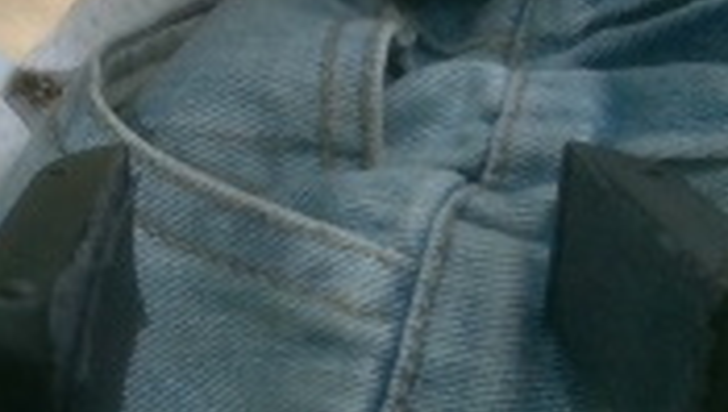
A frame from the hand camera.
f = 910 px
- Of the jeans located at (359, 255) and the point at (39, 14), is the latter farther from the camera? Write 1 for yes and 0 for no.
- 1
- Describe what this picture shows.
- A close-up of crumpled blue denim with stitched seams, seen between two dark gripper fingers.
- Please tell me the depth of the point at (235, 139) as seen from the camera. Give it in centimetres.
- 13.8 cm
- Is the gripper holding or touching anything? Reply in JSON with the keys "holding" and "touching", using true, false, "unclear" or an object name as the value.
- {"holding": "unclear", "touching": "unclear"}
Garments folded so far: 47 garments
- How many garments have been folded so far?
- 47 garments
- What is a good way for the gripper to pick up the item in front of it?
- Pinch a thick seam or fold, then lift slowly.
